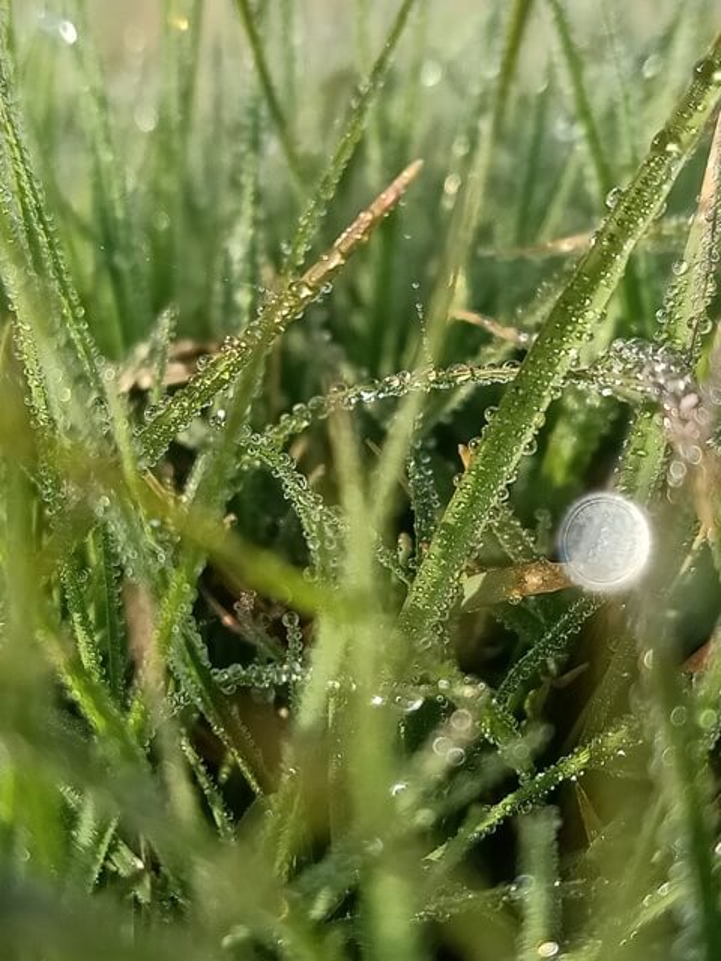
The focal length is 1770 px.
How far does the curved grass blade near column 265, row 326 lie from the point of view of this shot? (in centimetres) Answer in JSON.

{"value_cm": 12.9}

